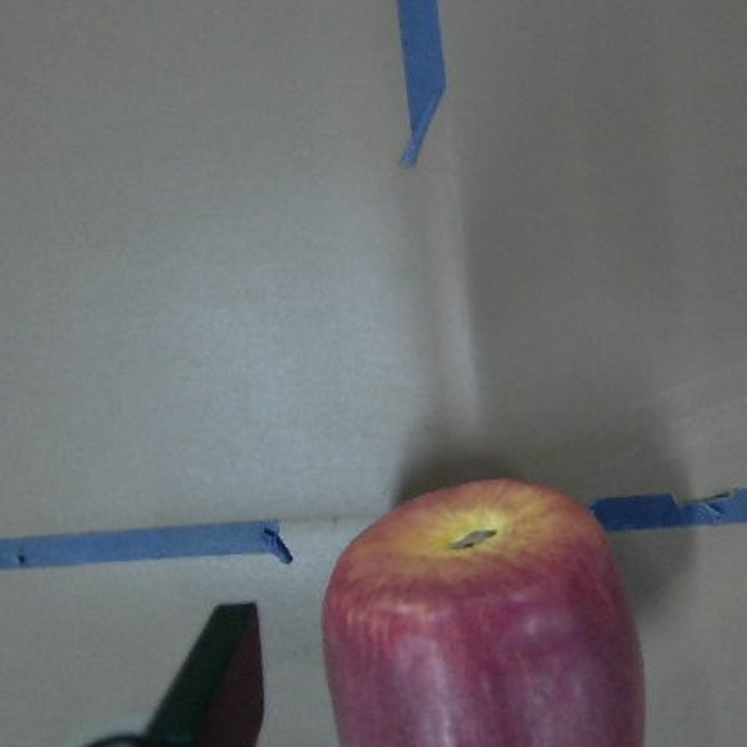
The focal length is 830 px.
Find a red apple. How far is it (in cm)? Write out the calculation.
Location: (482, 623)
Endpoints: (323, 613), (628, 613)
Span in the image = 628 − 323 = 305 px
True span ≈ 6.8 cm
Distance from the camera = focal length × true span ÷ span in the image = 830 × 6.8 ÷ 305 = 18.5 cm
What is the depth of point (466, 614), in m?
0.169
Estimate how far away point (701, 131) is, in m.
0.202
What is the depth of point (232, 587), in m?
0.242
